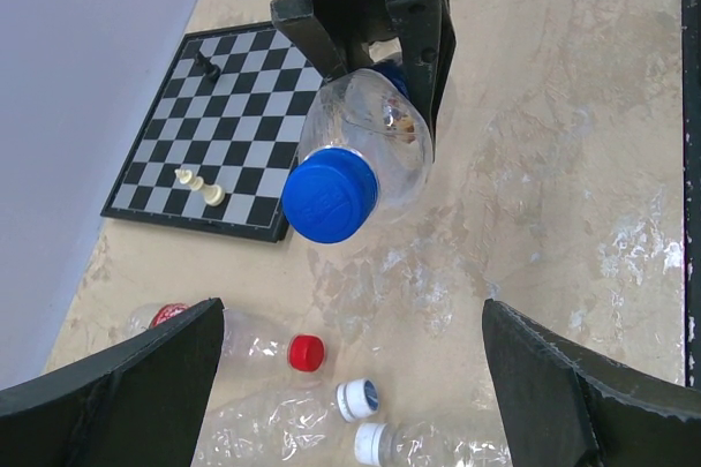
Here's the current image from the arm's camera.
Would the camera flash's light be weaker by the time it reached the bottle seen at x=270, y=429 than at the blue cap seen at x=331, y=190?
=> Yes.
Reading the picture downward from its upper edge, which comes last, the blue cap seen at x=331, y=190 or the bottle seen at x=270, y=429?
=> The bottle.
